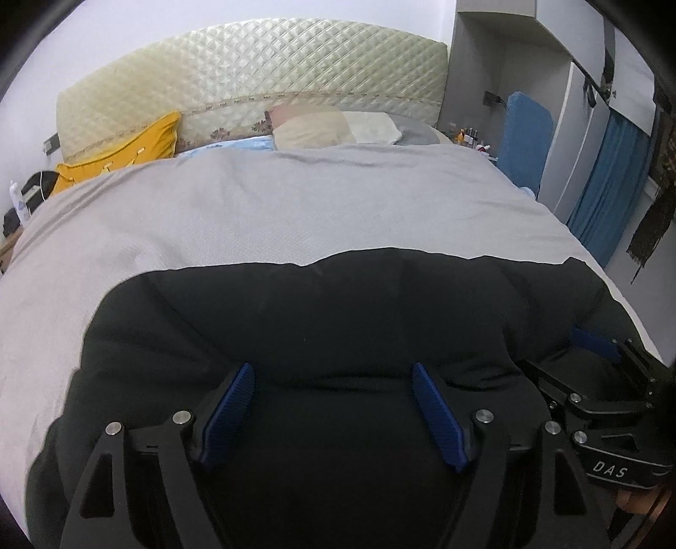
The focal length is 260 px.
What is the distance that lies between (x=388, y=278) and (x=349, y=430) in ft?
0.262

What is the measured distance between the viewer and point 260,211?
0.411 m

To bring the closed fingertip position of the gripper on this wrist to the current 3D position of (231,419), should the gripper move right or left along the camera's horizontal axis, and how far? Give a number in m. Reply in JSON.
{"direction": "left", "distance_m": 0.041}

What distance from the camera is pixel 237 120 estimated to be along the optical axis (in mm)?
781

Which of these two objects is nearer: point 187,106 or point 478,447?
point 478,447

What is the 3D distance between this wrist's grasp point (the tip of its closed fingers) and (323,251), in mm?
241

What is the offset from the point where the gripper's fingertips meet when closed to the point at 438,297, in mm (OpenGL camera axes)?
(55, 34, 0)

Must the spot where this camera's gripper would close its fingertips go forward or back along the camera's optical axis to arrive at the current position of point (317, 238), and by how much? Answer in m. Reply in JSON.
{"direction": "forward", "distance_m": 0.242}

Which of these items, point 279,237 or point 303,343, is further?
point 279,237

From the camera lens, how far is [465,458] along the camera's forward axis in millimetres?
60

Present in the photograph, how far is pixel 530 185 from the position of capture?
2.771ft

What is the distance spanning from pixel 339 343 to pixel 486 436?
80 mm

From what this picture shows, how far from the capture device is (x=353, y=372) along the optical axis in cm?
12.1

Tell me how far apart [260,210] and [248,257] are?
122mm

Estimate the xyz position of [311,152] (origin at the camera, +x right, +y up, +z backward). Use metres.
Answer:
(-0.064, 0.369, -0.598)

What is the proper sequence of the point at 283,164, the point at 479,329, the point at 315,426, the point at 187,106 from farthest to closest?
the point at 187,106
the point at 283,164
the point at 479,329
the point at 315,426

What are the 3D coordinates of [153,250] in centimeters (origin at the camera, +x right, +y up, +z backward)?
(-28.3, 6.9, -32.7)

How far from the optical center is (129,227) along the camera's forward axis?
0.375 metres

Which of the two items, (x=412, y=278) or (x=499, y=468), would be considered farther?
(x=412, y=278)

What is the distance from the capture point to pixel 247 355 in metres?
0.124

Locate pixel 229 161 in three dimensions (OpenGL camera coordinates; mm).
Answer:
(-249, 310, -512)

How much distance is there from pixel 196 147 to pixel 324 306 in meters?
1.045

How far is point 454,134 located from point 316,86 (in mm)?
726

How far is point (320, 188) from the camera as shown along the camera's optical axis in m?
0.473

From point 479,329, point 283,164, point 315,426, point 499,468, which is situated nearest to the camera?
point 499,468

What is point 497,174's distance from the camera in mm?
658

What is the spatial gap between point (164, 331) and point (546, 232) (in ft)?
2.369
